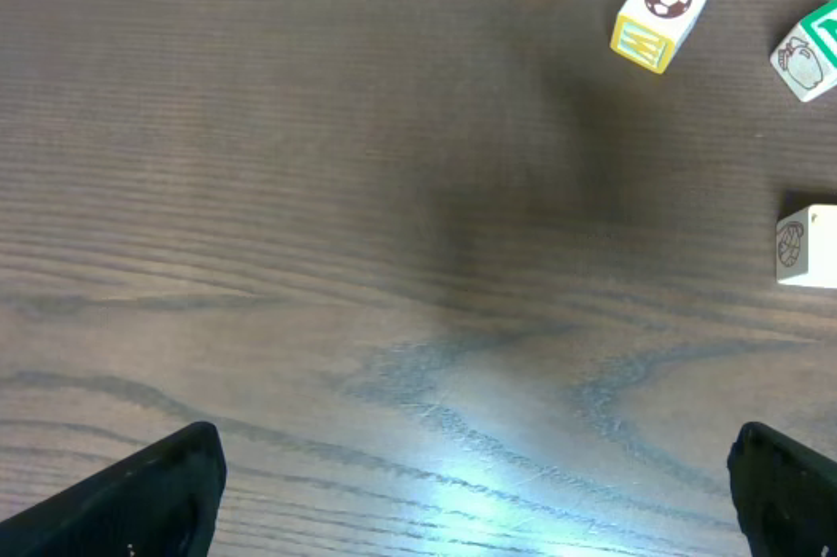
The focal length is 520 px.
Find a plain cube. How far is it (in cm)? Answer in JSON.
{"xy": [829, 237], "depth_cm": 20.8}
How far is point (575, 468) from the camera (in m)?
0.236
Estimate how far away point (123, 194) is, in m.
0.283
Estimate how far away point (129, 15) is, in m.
0.300
